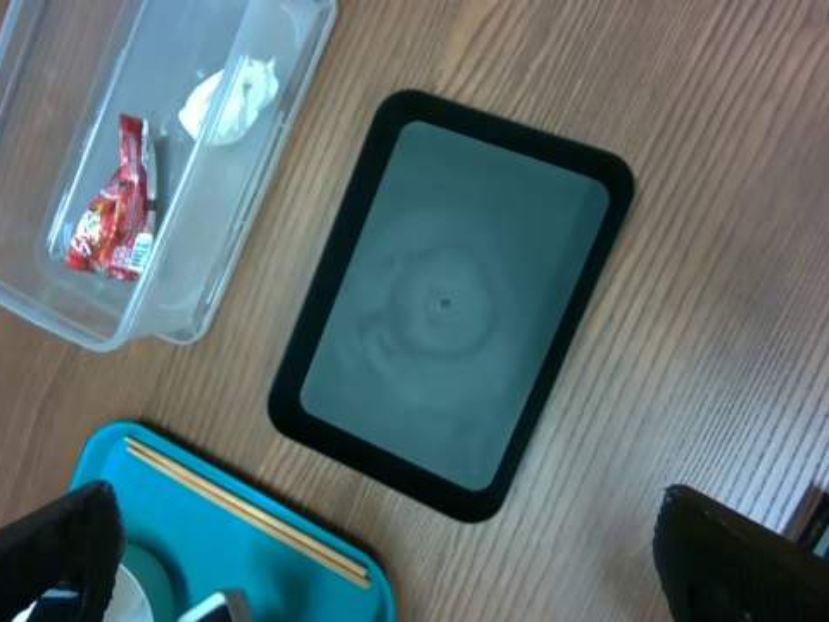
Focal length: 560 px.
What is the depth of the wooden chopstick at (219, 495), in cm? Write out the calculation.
Real size ≈ 23.7 cm
Edges: (129, 444), (368, 580)
Size in pixels = √((368 - 129)² + (580 - 444)²) = 275 px
Depth = focal length · real size / size in pixels = 560 · 23.7 / 275 = 48.3 cm
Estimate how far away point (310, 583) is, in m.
0.456
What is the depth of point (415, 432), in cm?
43.6
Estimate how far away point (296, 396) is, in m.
0.458
